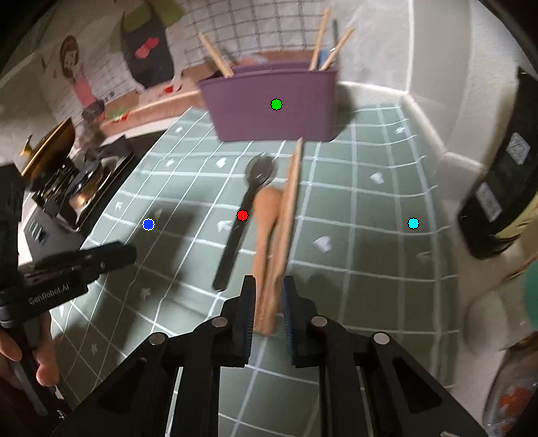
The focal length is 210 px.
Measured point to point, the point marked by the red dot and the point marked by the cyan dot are 6.9in apart.
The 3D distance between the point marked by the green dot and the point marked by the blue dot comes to 8.7in.
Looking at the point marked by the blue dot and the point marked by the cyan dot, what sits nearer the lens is the point marked by the cyan dot.
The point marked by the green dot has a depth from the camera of 9.1in.
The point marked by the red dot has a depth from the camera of 8.2in.
